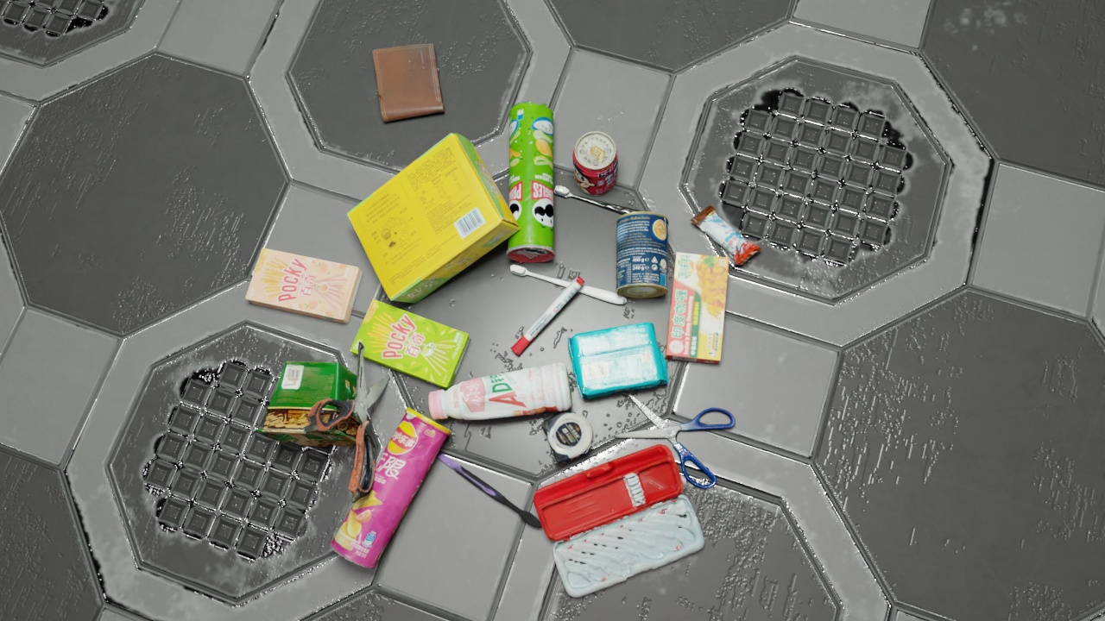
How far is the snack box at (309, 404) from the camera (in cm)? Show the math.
Edge pixels: (261, 424), (359, 423)
True size across the view ≈ 13.5 cm
Size in the image = √((359 - 261)² + (424 - 423)²) = 98 px
Focal length ≈ 790 px
Distance from the camera = focal length · true size / size in the image = 790 · 13.5 / 98 = 108.8 cm
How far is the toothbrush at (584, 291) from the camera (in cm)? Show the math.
Edge pixels: (509, 266), (627, 302)
True size across the view ≈ 18.2 cm
Size in the image = √((627 - 509)² + (302 - 266)²) = 123 px
Distance from the camera = focal length · true size / size in the image = 790 · 18.2 / 123 = 116.9 cm
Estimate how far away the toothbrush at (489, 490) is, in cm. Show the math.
Edge pixels: (438, 454), (541, 527)
True size across the view ≈ 17.7 cm
Size in the image = √((541 - 438)² + (527 - 454)²) = 126 px
Distance from the camera = focal length · true size / size in the image = 790 · 17.7 / 126 = 111.0 cm
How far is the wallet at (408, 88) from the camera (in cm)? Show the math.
Edge pixels: (401, 45), (412, 118)
True size across the view ≈ 11.7 cm
Size in the image = √((412 - 401)² + (118 - 45)²) = 74 px
Distance from the camera = focal length · true size / size in the image = 790 · 11.7 / 74 = 124.9 cm
